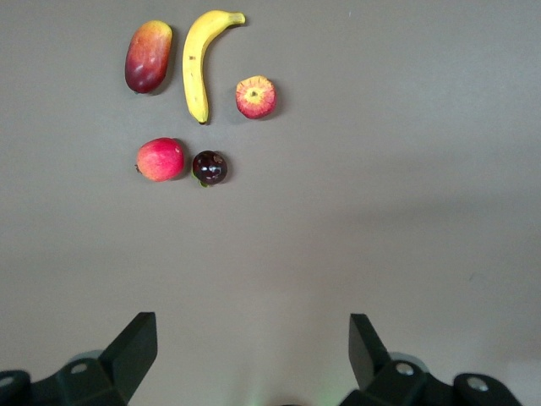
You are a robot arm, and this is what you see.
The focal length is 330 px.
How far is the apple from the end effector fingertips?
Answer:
43.1cm
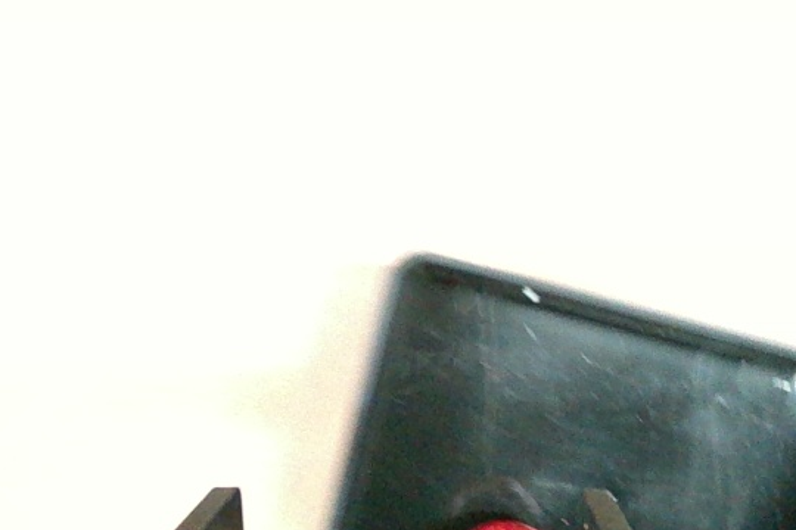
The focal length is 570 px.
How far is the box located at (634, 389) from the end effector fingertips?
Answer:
21.7cm
